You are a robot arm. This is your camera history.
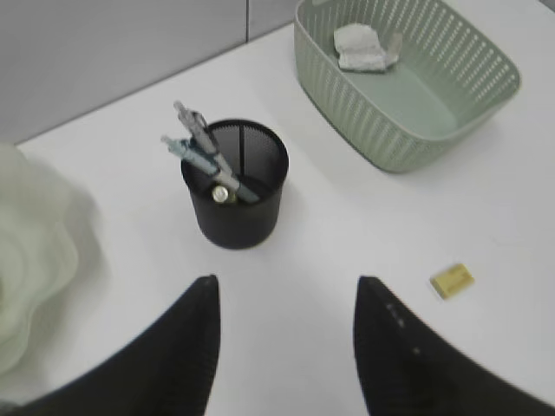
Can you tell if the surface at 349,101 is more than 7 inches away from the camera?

Yep.

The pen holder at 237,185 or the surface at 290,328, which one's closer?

The pen holder at 237,185.

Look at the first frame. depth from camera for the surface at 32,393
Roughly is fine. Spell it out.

Thirteen inches.

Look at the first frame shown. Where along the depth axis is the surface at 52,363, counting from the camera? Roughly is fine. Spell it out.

Thirteen inches.

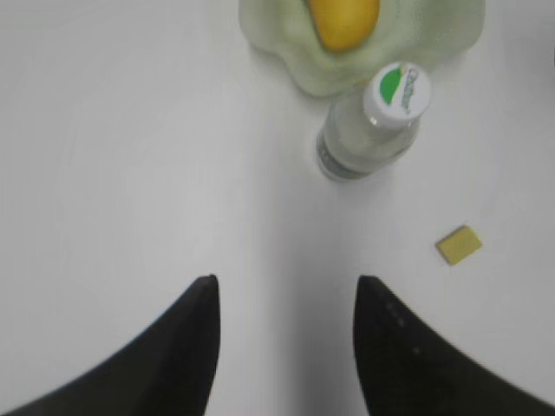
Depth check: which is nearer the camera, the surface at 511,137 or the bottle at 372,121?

The bottle at 372,121.

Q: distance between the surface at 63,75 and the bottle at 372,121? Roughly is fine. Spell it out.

Twelve inches.

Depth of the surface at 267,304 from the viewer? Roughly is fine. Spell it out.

Fifteen inches.

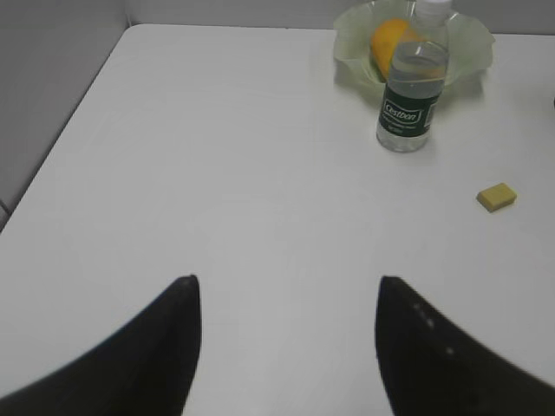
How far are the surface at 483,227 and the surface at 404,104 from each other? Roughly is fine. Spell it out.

Six inches.

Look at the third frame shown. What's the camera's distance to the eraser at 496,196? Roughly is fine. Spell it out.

Seventeen inches.

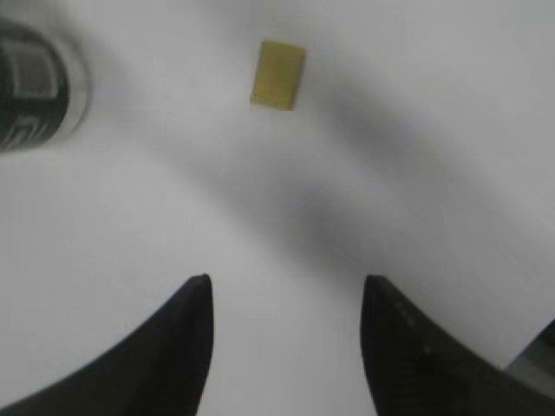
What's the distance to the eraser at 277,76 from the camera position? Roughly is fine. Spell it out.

Nine inches.

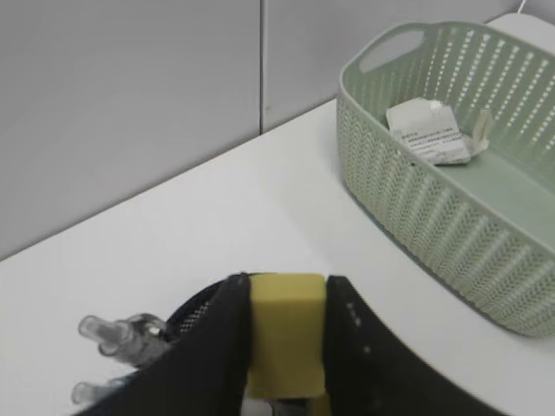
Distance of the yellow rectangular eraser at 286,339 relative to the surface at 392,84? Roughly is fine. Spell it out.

Ten inches.

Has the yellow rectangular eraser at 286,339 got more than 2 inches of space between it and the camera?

Yep.

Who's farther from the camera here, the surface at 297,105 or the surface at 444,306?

The surface at 297,105.

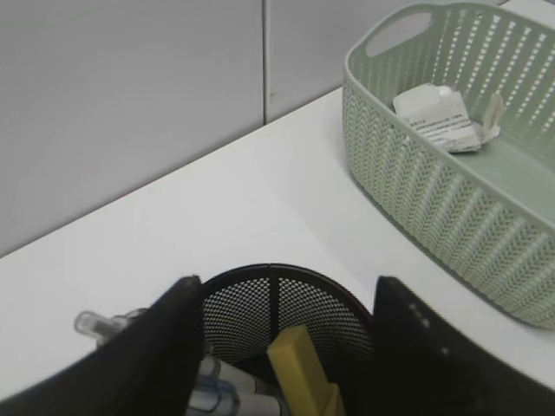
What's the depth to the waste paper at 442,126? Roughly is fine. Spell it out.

Thirteen inches.

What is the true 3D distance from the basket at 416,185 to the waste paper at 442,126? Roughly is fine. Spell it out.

Four inches.

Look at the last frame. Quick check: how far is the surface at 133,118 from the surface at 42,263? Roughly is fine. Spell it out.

Four inches.

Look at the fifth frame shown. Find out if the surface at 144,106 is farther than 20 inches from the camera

Nope.

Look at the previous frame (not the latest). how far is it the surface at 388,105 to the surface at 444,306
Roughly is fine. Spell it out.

Six inches.

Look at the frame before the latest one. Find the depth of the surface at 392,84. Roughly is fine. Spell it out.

Thirteen inches.

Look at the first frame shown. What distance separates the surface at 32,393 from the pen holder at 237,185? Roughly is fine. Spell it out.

Nine inches.

